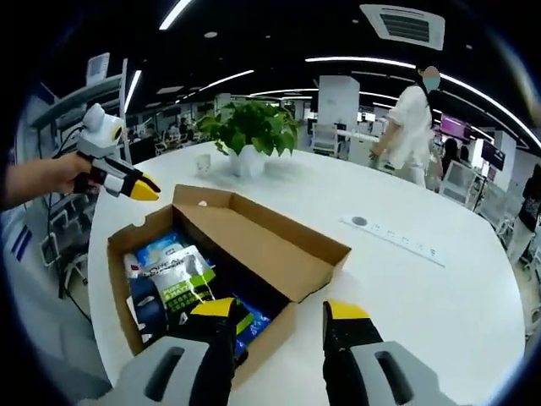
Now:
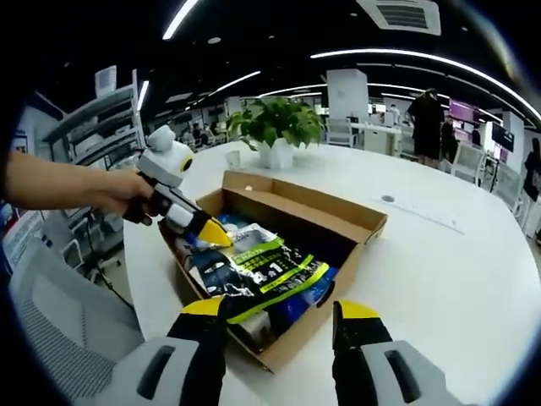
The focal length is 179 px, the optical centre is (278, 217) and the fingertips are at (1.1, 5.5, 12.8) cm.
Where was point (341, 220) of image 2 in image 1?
[298, 249]
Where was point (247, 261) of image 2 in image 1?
[175, 299]
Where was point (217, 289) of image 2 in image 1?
[146, 327]
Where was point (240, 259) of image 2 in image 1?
[169, 295]
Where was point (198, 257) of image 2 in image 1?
[135, 284]
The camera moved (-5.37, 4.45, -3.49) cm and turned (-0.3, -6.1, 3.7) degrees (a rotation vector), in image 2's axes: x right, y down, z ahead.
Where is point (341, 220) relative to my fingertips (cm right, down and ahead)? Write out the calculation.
Same point in image 1: (298, 249)
Lens distortion: small
Corrected for the turn = (298, 249) rotated by (0.3, 6.1, -3.7) degrees = (320, 247)
Disparity in y = 247 - 220 = 27 px
Pixels from centre = 247 - 217 = 30 px
Depth = (focal length × move down - pixels from centre × move ahead) / disparity = (179 × 4.45 - 30 × (-3.49)) / 27 = (796.55 - (-104.7)) / 27 = 901.25 / 27 = 33.4 cm
Right of the camera ≈ 12.2 cm
Down from the camera ≈ 0.6 cm
From the fingertips = (right, down, depth) - fingertips = (12.2, 0.6, 33.4) - (1.1, 5.5, 12.8) = (11.1, -4.9, 20.6) cm
Between the fingers? no
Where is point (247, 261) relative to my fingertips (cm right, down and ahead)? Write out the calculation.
Same point in image 1: (175, 299)
Lens distortion: too large to triangulate
Depth ≈ 20.6 cm
Right of the camera ≈ -3.7 cm
Down from the camera ≈ 5.3 cm
From the fingertips = (right, down, depth) - fingertips = (-3.7, 5.3, 20.6) - (1.1, 5.5, 12.8) = (-4.8, -0.2, 7.8) cm
Between the fingers? no
